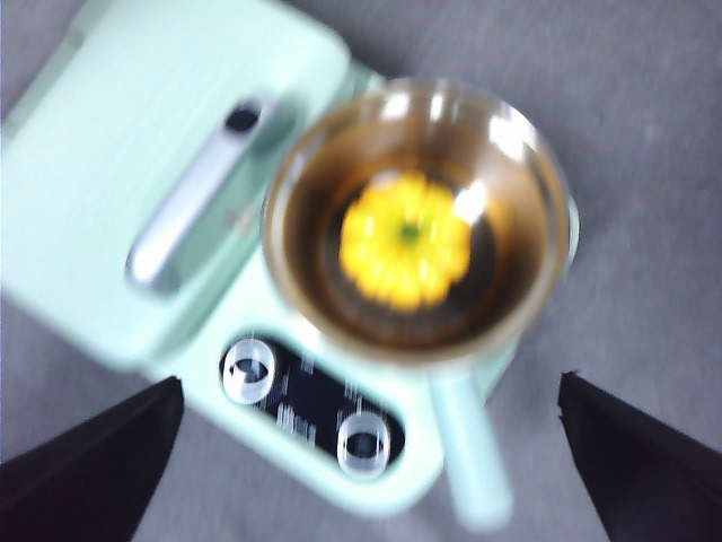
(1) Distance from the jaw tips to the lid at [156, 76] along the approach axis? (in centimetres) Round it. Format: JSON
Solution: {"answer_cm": 24}
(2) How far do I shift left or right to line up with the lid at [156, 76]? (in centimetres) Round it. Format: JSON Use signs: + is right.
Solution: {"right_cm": -13}
